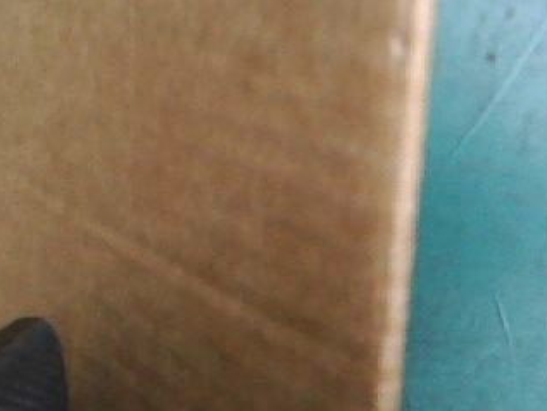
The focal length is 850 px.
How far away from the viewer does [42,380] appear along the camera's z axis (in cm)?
11.7

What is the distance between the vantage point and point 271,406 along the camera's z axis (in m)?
0.092

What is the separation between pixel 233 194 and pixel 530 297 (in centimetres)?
11.1

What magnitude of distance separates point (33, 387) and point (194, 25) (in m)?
0.052

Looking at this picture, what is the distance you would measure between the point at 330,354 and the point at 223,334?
1.9cm

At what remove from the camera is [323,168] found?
0.081 m

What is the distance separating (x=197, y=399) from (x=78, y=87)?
0.171ft

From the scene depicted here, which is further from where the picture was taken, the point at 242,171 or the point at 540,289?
the point at 540,289

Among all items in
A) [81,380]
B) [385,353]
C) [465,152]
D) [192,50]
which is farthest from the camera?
[465,152]

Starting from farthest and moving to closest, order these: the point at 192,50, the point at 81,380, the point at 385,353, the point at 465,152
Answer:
the point at 465,152 → the point at 81,380 → the point at 192,50 → the point at 385,353

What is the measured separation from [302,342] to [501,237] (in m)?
0.107

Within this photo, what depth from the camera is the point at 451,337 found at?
0.620 feet

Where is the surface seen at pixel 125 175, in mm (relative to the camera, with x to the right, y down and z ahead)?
(-20, -4, 118)

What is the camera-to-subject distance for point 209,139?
0.098 meters

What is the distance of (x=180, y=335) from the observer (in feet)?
0.354

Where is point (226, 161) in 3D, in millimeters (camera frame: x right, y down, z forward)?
(-5, -5, 96)

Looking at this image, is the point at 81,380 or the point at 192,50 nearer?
the point at 192,50

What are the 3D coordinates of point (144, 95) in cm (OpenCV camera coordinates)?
(-1.7, -1.4, 11.1)

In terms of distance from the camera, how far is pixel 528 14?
0.566 ft

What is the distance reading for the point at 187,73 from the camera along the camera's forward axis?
0.332ft

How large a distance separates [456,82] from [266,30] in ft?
0.325

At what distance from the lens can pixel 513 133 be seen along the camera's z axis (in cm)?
17.8

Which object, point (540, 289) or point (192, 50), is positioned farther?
point (540, 289)
